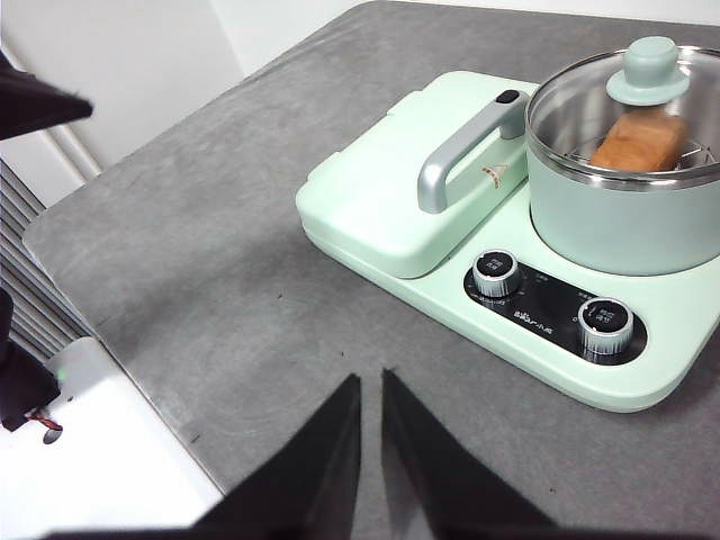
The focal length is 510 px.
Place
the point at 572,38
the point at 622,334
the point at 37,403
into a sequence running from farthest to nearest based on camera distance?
1. the point at 572,38
2. the point at 37,403
3. the point at 622,334

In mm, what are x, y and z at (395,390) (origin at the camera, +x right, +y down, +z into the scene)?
(6, 26, 108)

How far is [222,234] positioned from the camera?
24.44 inches

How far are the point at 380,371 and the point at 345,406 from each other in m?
0.336

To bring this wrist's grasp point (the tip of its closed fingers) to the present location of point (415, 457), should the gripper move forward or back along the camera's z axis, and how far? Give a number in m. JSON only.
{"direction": "back", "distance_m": 0.041}

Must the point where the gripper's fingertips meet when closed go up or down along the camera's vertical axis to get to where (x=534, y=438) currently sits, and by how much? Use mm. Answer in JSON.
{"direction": "down", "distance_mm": 91}

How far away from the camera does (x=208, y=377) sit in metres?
0.476

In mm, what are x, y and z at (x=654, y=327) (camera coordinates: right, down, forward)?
(187, 39, 335)

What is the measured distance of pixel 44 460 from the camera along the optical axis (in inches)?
18.10

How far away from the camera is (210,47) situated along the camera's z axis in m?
1.410

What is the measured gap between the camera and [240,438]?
0.424 meters

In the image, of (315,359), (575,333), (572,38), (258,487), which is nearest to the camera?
(258,487)

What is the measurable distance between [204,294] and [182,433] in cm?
16.4

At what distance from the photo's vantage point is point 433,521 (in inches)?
2.68

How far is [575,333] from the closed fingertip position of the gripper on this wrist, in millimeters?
262

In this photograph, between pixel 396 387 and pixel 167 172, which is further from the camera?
pixel 167 172

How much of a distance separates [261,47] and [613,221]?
1.248 metres

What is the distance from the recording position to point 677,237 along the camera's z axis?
1.093ft

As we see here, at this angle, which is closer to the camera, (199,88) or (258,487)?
(258,487)

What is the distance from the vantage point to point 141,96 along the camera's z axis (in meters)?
1.309

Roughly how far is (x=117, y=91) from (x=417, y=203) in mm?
1135

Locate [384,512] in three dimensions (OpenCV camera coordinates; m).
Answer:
(0.010, 0.170, 0.354)

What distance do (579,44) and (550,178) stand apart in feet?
1.505

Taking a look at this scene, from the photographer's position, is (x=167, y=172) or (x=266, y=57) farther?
(x=266, y=57)

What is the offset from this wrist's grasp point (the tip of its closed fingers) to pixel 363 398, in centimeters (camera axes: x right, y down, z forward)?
(-0.5, 7.8, 29.5)

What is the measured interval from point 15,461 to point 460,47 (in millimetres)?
770

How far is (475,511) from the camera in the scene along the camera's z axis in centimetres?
6.9
